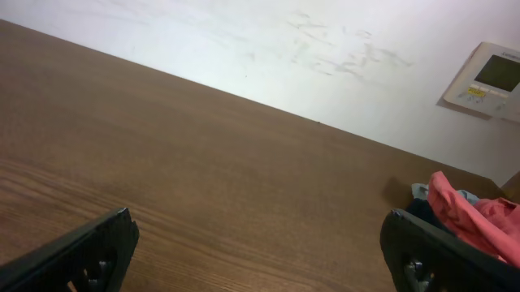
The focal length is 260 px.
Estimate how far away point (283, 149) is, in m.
0.483
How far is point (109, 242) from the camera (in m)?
0.080
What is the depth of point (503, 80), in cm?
53.0
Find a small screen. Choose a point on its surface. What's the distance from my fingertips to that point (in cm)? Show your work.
Where the fingertips would meet: at (257, 241), depth ≈ 9.5 cm
Small screen: at (493, 79), depth ≈ 53.2 cm
Forward = object depth - fingertip depth = 53.2 - 9.5 = 43.7 cm
Right of the fingertips ≈ 48.1 cm
Down from the fingertips ≈ -16.8 cm
Distance = sqrt(forward^2 + right^2 + down^2) = sqrt(43.7^2 + 48.1^2 + (-16.8)^2) = 67.1 cm
